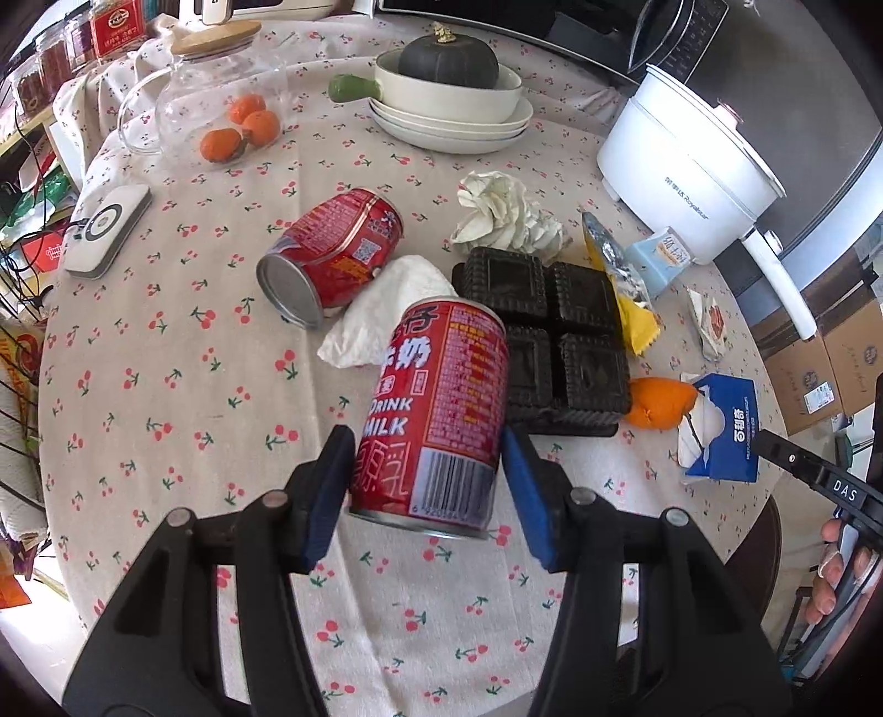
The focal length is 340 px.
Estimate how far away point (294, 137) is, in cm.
26.7
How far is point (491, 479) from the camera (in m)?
0.101
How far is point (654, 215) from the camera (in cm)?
29.7
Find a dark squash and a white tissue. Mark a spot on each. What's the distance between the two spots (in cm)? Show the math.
Dark squash: pixel (446, 58), depth ≈ 22.5 cm
White tissue: pixel (357, 340), depth ≈ 17.6 cm
Gap in the image plane ≈ 26.4 cm
Depth gap = 22.5 - 17.6 = 4.9 cm
Straight-line distance = sqrt(gap in the image plane^2 + depth gap^2) = sqrt(26.4^2 + 4.9^2) = 26.9 cm
